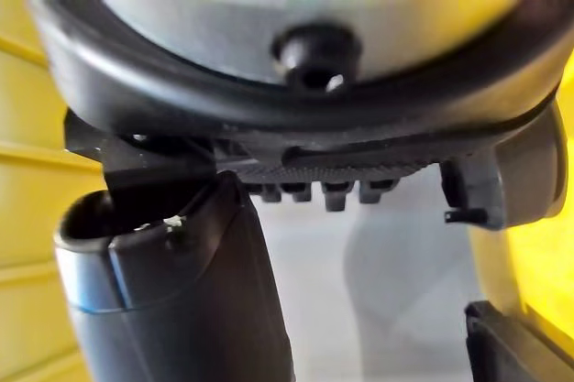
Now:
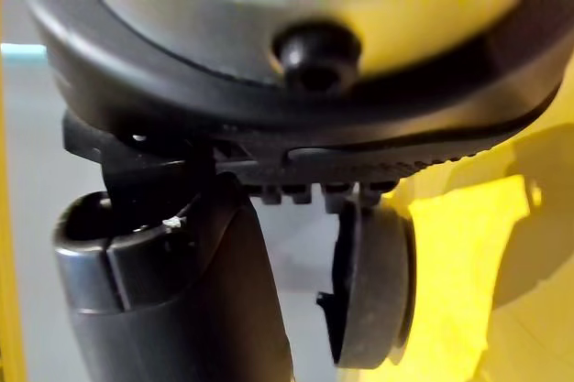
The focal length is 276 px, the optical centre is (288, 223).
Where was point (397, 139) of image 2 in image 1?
on the gripper
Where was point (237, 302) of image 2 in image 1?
on the gripper
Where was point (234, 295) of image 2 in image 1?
on the gripper
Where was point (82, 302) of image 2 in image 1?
on the gripper
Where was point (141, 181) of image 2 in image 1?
on the gripper
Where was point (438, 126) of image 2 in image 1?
on the gripper
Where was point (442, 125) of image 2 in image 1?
on the gripper
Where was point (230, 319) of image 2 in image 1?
on the gripper
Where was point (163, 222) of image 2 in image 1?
on the gripper
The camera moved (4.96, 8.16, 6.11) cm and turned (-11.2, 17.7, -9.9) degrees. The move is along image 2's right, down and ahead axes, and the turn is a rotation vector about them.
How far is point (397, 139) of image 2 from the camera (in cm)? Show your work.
Same point in image 1: it moves with the camera, so can't triangulate
Estimated depth ≈ 6.5 cm
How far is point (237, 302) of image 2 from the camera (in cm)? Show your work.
Same point in image 1: it moves with the camera, so can't triangulate
Estimated depth ≈ 6.7 cm
